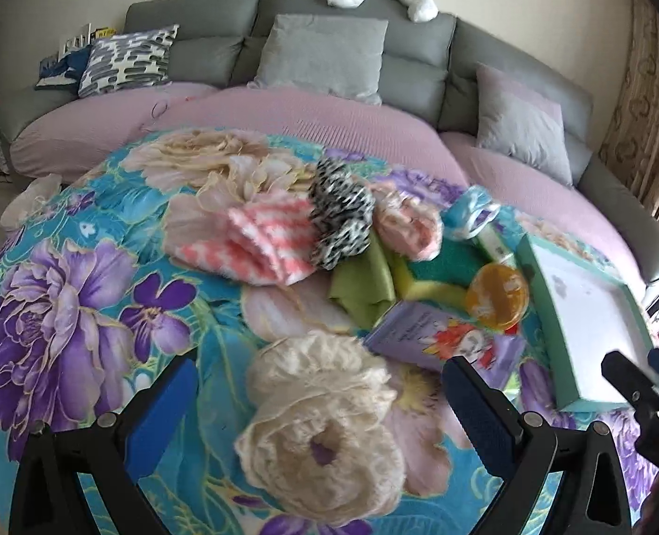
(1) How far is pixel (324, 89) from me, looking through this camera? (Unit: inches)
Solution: about 28.7 in
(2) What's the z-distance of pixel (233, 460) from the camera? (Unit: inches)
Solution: about 4.9 in
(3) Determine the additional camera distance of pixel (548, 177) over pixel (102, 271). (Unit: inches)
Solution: about 20.1 in
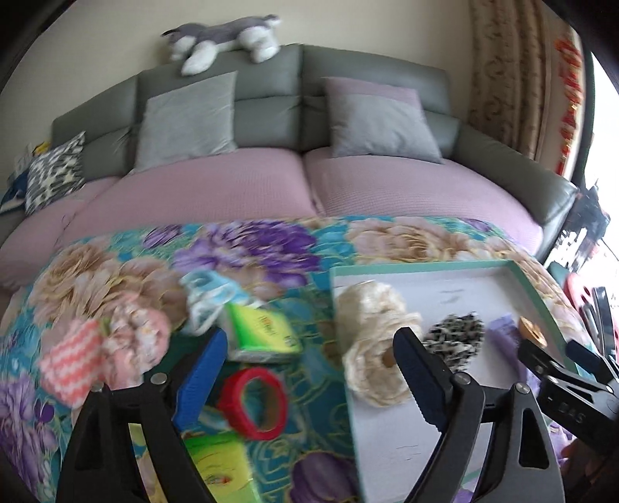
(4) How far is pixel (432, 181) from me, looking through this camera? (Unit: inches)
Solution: about 21.7 in
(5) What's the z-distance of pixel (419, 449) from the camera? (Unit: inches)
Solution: about 5.3 in
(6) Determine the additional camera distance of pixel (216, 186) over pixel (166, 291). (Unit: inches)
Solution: about 9.0 in
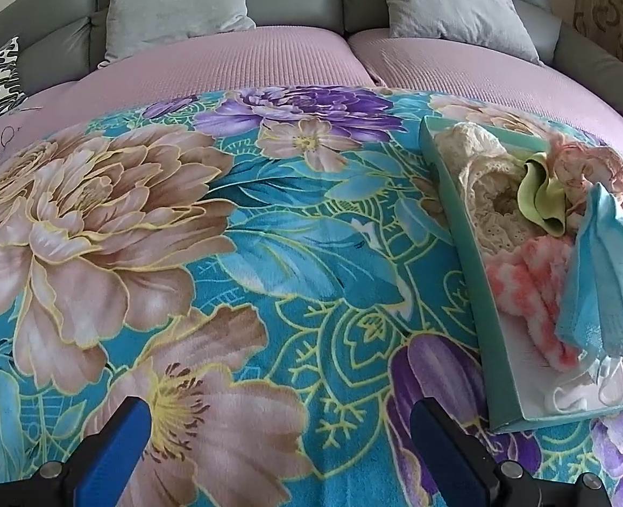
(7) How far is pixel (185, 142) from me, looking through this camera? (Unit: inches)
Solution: about 11.1 in
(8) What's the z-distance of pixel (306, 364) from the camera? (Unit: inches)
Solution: about 5.8 in
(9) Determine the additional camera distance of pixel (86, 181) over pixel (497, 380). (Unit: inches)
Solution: about 5.2 in
